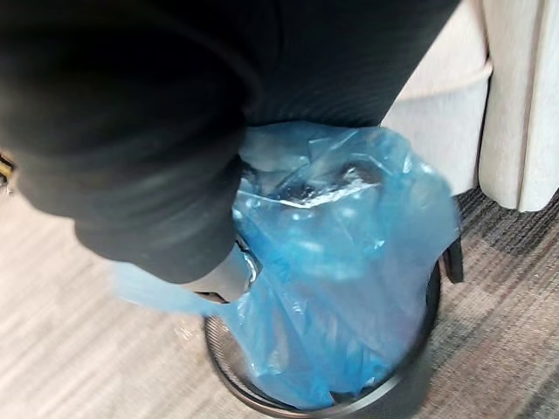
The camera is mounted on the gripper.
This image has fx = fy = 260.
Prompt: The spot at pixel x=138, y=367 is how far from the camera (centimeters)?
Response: 62.9 centimeters.

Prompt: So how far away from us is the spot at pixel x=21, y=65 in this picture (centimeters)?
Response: 3.8 centimeters.

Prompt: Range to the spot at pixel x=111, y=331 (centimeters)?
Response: 75.8 centimeters.

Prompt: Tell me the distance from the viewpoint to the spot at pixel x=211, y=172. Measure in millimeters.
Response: 64 millimeters.

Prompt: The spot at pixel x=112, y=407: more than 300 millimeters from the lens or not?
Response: Yep.

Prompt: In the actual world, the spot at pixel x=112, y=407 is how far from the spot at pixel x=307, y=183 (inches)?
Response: 29.8 inches.

